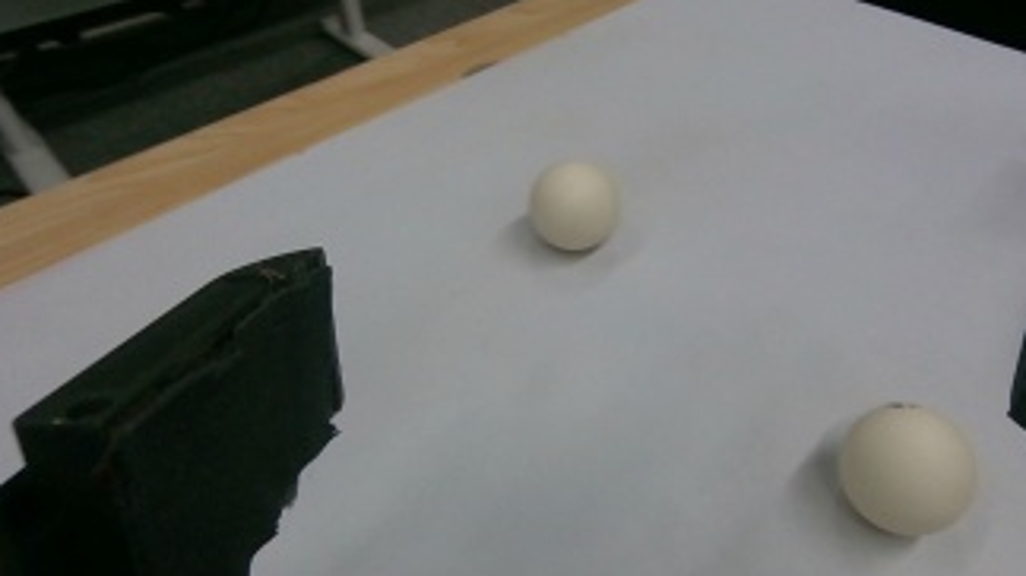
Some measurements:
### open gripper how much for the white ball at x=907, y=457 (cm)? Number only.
3.9

